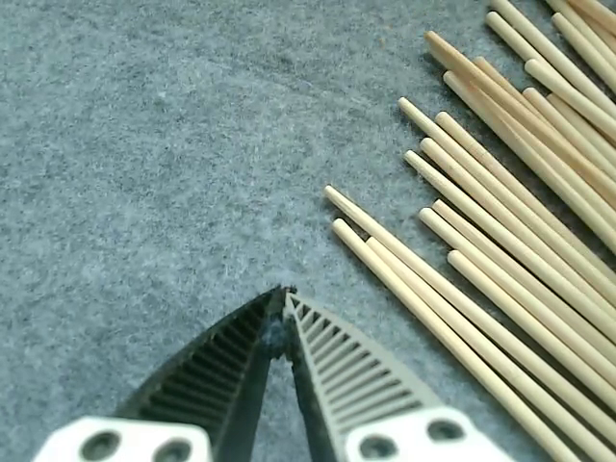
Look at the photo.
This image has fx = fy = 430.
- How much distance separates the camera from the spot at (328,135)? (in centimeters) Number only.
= 18.4
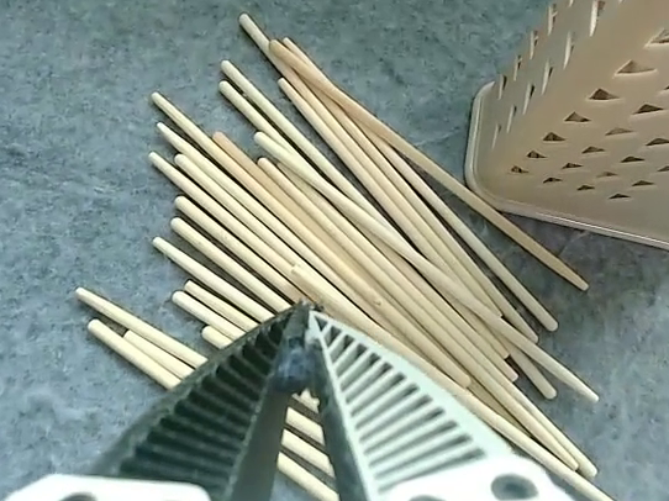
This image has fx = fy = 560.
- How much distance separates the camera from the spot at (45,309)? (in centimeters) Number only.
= 23.3
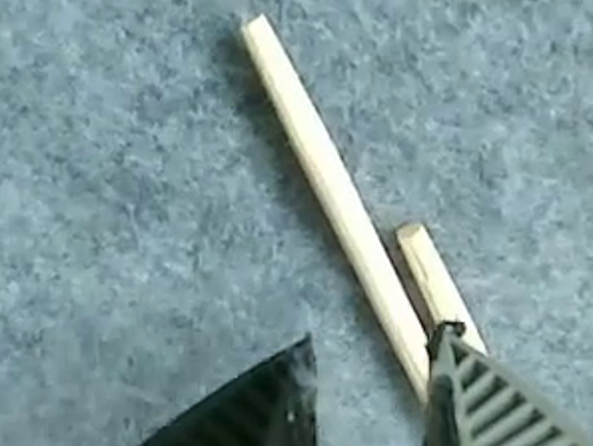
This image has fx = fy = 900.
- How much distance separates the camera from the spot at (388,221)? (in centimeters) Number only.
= 14.5
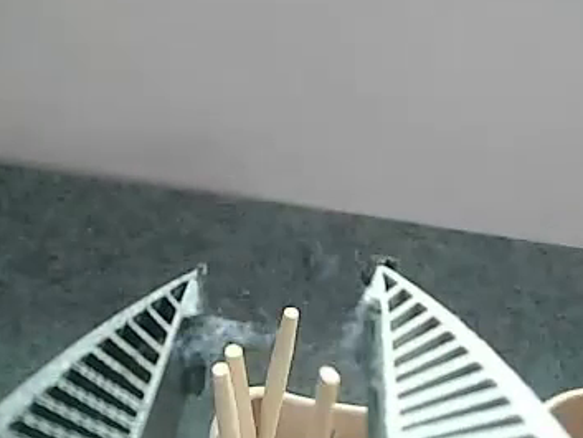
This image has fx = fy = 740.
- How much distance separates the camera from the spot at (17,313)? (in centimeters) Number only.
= 37.1
